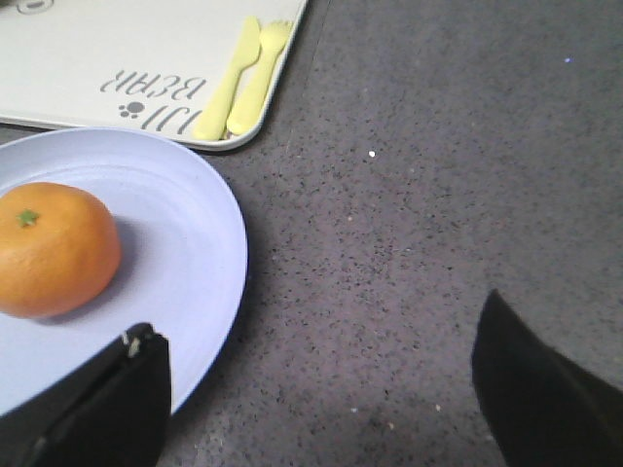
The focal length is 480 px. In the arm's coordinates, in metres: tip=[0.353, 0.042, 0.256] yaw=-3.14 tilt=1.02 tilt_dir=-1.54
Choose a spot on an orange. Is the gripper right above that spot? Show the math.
Orange: pixel (59, 238)
Where the gripper would land: below the picture
Gap right in the picture ≈ -0.131 m
Gap up in the picture ≈ 0.096 m
Picture right, in the arm's axes = (cos(yaw), sin(yaw)) = (cos(-3.14), sin(-3.14)) = (-1.000, -0.002)
Picture up, in the arm's axes = (-sin(yaw), cos(yaw)) = (0.002, -1.000)
Move = gap right × picture right + gap up × picture up = -0.131 × (-1.000, -0.002) + 0.096 × (0.002, -1.000) = (0.131, -0.096) m
Goal = tip + move = (0.353, 0.042) + (0.131, -0.096) = (0.484, -0.054) m
Length of the move = √(0.131² + (-0.096)²) = 0.162 m
Lined up (within 0.02 m)? 0.162 ≥ 0.02, so no
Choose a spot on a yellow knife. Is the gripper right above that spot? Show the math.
Yellow knife: pixel (208, 128)
Where the gripper would land: below the picture
Gap right in the picture ≈ -0.083 m
Gap up in the picture ≈ 0.226 m
Picture right, in the arm's axes = (cos(yaw), sin(yaw)) = (cos(-3.14), sin(-3.14)) = (-1.000, -0.002)
Picture up, in the arm's axes = (-sin(yaw), cos(yaw)) = (0.002, -1.000)
Move = gap right × picture right + gap up × picture up = -0.083 × (-1.000, -0.002) + 0.226 × (0.002, -1.000) = (0.083, -0.226) m
Goal = tip + move = (0.353, 0.042) + (0.083, -0.226) = (0.436, -0.184) m
Length of the move = √(0.083² + (-0.226)²) = 0.241 m
Lined up (within 0.02 m)? 0.241 ≥ 0.02, so no
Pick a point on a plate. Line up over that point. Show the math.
Plate: pixel (178, 281)
Where the gripper would land: below the picture
Gap right in the picture ≈ -0.088 m
Gap up in the picture ≈ 0.101 m
Picture right, in the arm's axes = (cos(yaw), sin(yaw)) = (cos(-3.14), sin(-3.14)) = (-1.000, -0.002)
Picture up, in the arm's axes = (-sin(yaw), cos(yaw)) = (0.002, -1.000)
Move = gap right × picture right + gap up × picture up = -0.088 × (-1.000, -0.002) + 0.101 × (0.002, -1.000) = (0.088, -0.101) m
Goal = tip + move = (0.353, 0.042) + (0.088, -0.101) = (0.441, -0.059) m
Length of the move = √(0.088² + (-0.101)²) = 0.134 m
Lined up before the move (within 0.02 m)? 0.134 ≥ 0.02, so no
